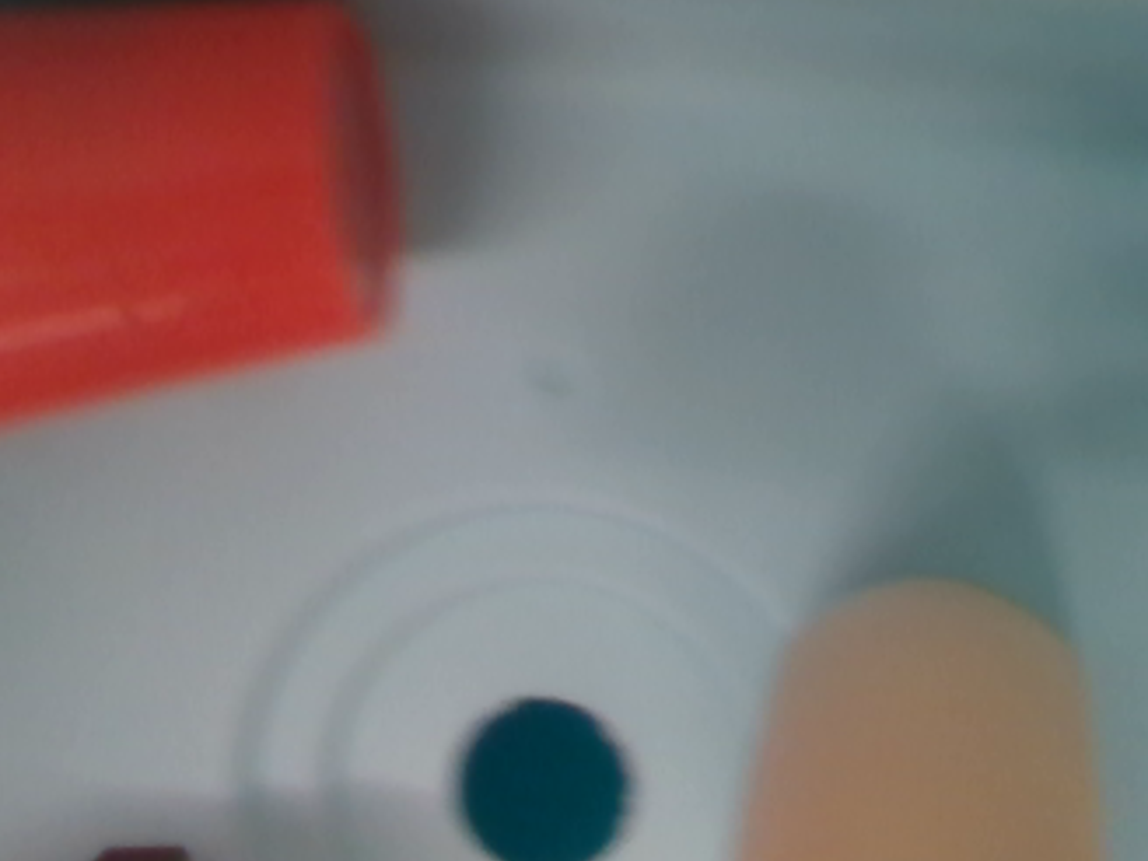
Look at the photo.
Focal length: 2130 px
If the robot picked up the drain, it would carry it to the detergent by moving it to the right in the frame.
To reach the drain, the red cup would have to move horizontally in the image, toward the right.
The red cup is the target; the vertical direction the drain needs to travel in the image is up.
Vertical direction in the photo, the detergent to the red cup: up.
